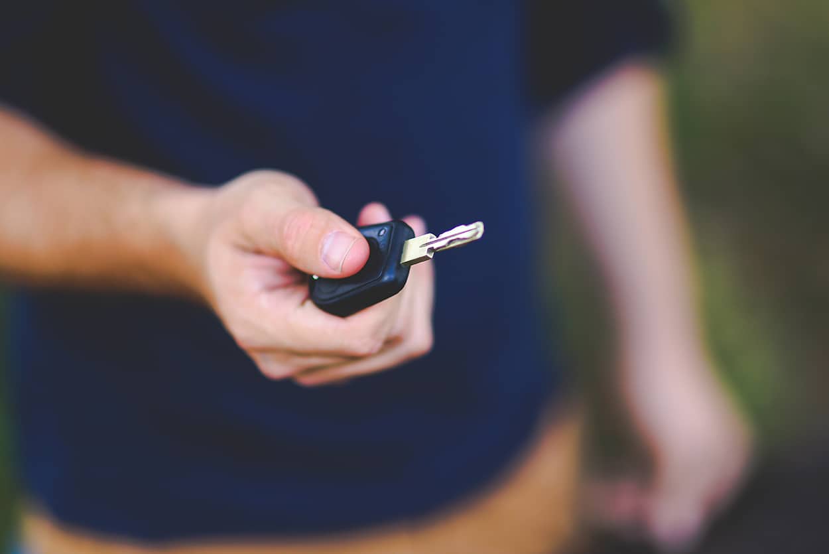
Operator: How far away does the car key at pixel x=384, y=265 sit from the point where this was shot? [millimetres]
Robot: 408 mm
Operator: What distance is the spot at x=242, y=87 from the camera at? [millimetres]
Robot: 557 mm
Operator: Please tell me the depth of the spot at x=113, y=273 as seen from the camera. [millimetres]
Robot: 532 mm
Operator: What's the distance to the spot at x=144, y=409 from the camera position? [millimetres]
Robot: 597 mm
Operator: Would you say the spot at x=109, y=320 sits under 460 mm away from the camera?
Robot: no
